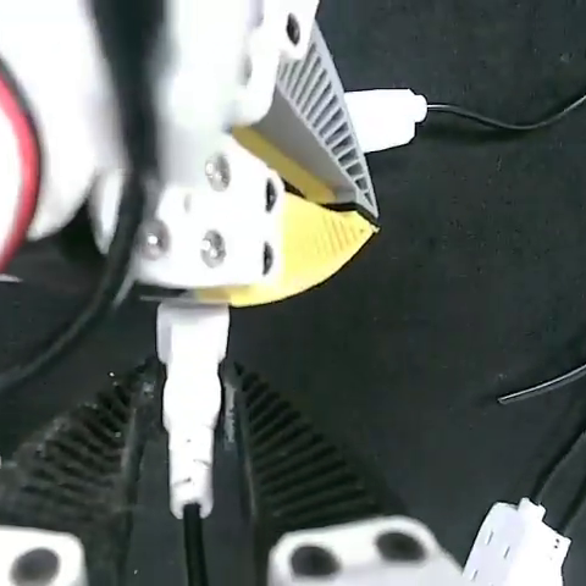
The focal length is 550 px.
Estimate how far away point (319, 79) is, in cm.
12.3
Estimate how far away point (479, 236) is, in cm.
24.7
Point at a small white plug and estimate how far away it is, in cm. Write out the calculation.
Pixel: (385, 115)
Edge pixels: (384, 89), (391, 146)
Size in pixels = sqrt((391 - 384)^2 + (146 - 89)^2) = 57 px
Actual size: about 2.1 cm
Distance from the camera = focal length * actual size / size in pixels = 550 * 2.1 / 57 = 20.3 cm
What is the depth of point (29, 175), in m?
0.08
